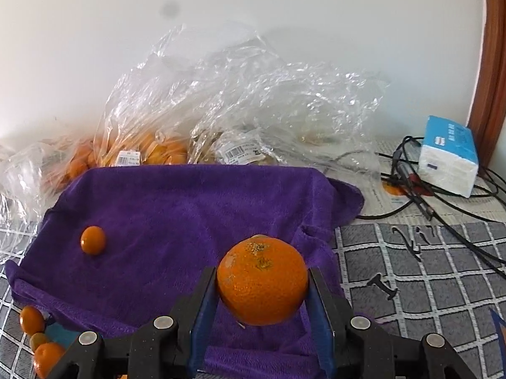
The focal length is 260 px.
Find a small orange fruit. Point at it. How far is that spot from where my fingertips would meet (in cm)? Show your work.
Where the fingertips would meet: pixel (263, 279), depth ≈ 12.9 cm
Small orange fruit: pixel (262, 275), depth ≈ 10.0 cm
Ahead = object depth − fingertip depth = 10.0 − 12.9 = -2.9 cm
Right of the fingertips ≈ -0.1 cm
Down from the fingertips ≈ -1.0 cm
Straight-line distance = √(ahead² + right² + down²) = √((-2.9)² + (-0.1)² + (-1.0)²) = 3.1 cm
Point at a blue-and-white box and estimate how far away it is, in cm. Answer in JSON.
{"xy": [448, 158], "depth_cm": 26.9}
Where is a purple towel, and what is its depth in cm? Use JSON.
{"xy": [169, 222], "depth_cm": 27.9}
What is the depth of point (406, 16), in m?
0.28
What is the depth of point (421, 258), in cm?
22.4
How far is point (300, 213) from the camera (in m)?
0.27
